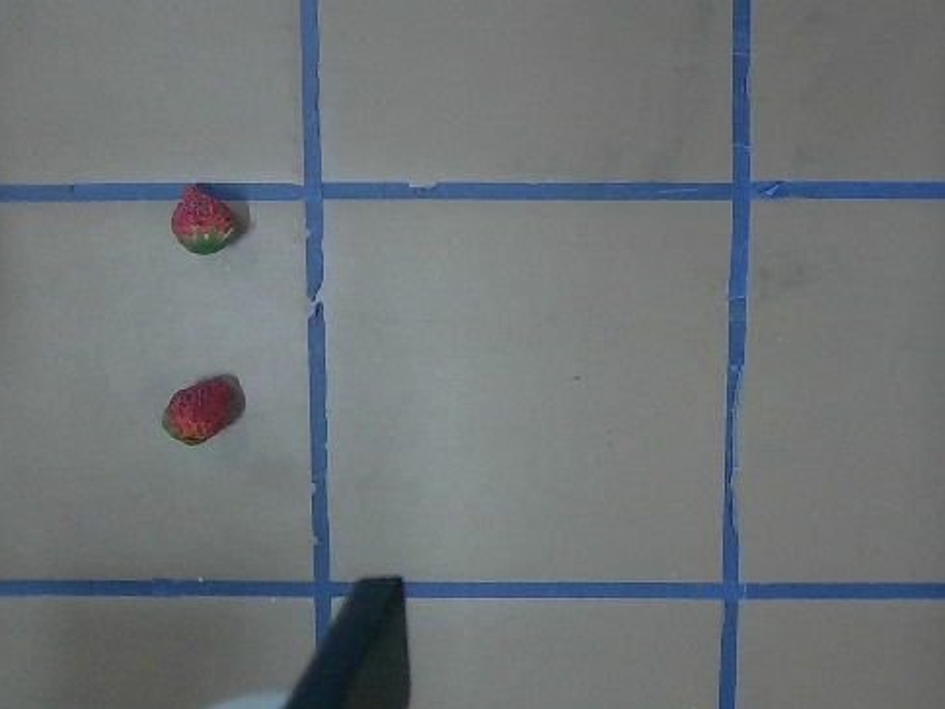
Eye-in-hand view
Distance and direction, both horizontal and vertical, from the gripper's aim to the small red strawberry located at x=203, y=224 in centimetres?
23.6 cm to the left; 4.6 cm up
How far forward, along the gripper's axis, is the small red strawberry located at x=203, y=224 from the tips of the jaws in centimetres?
Approx. 33.9 cm
